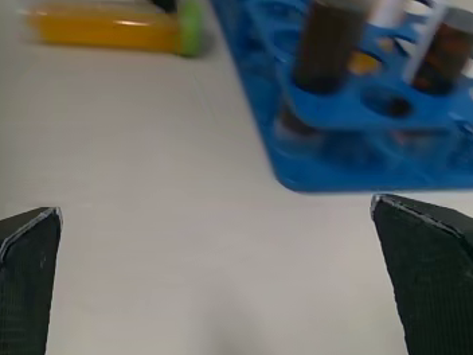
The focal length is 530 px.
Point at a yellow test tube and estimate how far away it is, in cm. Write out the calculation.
Pixel: (79, 23)
Opposite edges: (30, 26), (202, 28)
Size in the image = √((202 - 30)² + (28 - 26)²) = 172 px
Physical size ≈ 10.8 cm
Depth = focal length · physical size / size in the image = 530 · 10.8 / 172 = 33.3 cm
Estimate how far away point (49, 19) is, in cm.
32.8
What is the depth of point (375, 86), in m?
0.270
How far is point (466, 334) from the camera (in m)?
0.071
